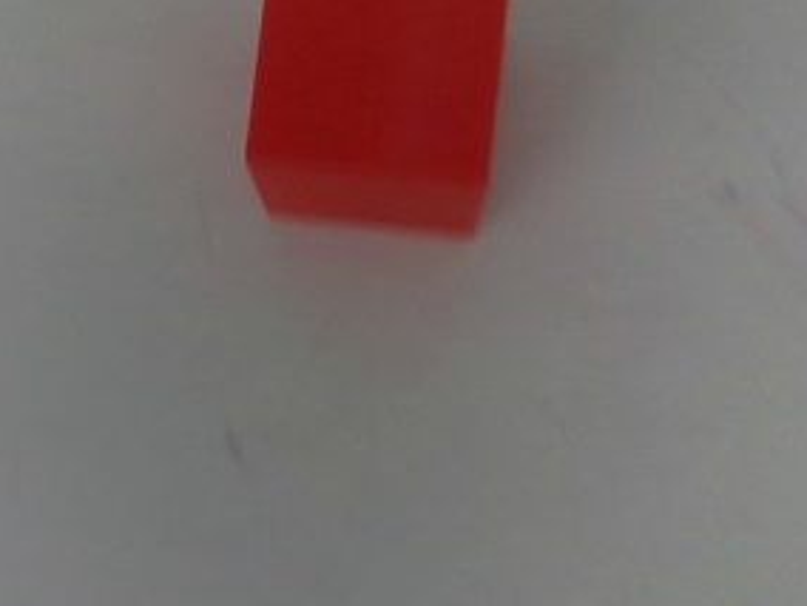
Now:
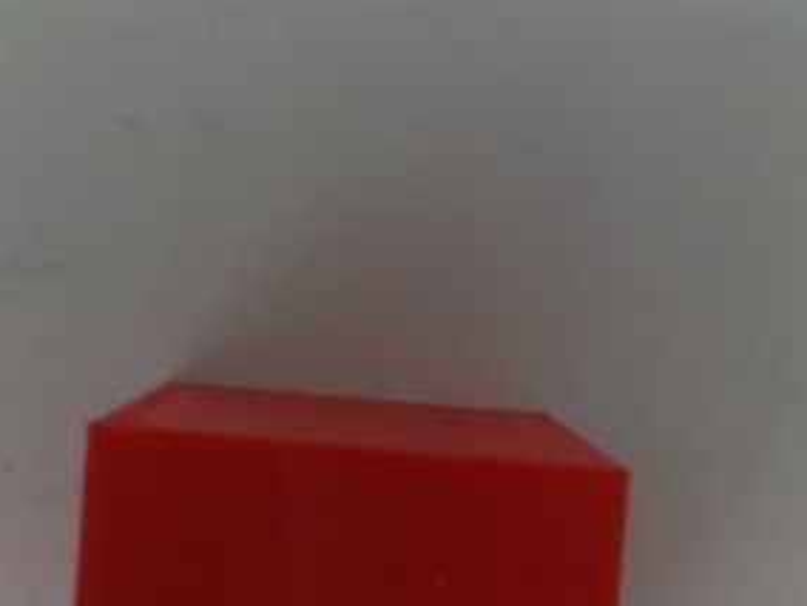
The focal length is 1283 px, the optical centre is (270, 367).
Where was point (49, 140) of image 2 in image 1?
out of view
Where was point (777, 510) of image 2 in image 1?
[644, 115]
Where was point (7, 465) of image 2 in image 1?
[227, 77]
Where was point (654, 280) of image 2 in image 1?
out of view
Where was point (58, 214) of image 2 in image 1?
out of view
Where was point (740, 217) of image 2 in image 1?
out of view
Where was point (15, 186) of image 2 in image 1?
out of view
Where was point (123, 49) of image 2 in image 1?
out of view
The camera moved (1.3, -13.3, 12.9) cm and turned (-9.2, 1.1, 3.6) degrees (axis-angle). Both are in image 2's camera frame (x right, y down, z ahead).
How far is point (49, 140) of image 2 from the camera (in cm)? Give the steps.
In image 1: out of view, so can't triangulate
Depth by eye ≈ 16.4 cm
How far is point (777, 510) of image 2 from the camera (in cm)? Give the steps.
In image 1: (644, 115)
Lens distortion: small
With the camera's turn undone = (644, 115) rotated by (9.2, -1.1, -3.6) degrees = (611, -130)
Parallax in y = -130 - 510 = -640 px
Pixels from centre = -130 - 367 = -497 px
Depth = (focal length × move down - pixels from centre × move ahead) / parallax = (1283 × (-13.3) - (-497) × 12.9) / (-640) = (-17063.9 - (-6411.3)) / (-640) = -10652.6 / (-640) = 16.6 cm
